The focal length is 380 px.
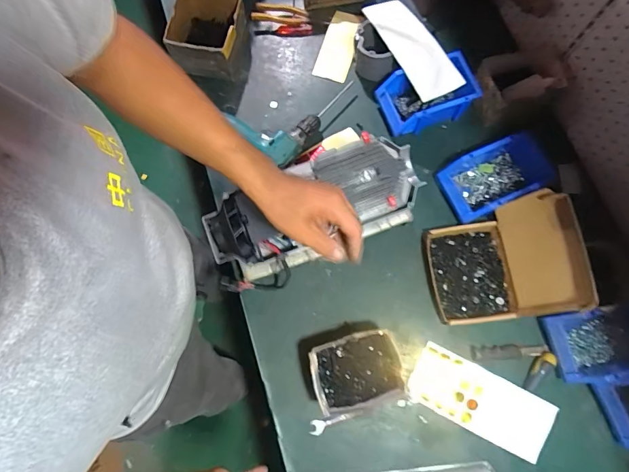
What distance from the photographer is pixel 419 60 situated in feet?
2.77

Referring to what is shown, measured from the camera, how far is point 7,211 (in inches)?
8.10

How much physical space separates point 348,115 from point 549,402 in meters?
0.67

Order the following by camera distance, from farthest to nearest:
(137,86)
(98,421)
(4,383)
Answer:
(137,86) > (98,421) > (4,383)

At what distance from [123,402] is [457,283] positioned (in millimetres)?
600

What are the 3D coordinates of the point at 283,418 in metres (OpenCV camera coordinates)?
(-0.055, 0.331, 0.696)

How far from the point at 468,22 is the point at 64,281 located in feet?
3.08

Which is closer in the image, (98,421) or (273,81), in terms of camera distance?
(98,421)

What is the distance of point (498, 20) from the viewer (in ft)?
2.66

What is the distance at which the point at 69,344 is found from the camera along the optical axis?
24.4cm

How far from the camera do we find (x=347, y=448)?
0.68 m

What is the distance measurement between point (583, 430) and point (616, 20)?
69.8 cm

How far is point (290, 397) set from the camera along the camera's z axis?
2.302ft

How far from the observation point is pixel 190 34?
91.9cm

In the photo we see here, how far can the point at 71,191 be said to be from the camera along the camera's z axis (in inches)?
10.00

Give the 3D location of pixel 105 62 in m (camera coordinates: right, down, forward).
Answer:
(-0.215, -0.177, 0.393)

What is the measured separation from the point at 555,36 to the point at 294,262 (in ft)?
2.19

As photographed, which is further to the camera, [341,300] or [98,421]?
[341,300]

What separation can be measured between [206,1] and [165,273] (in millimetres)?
705

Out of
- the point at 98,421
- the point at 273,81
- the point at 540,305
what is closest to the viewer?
the point at 98,421

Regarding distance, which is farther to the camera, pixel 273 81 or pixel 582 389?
pixel 273 81

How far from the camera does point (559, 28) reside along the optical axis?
72.3 centimetres

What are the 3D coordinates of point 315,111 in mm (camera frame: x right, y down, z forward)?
(2, -276, 850)
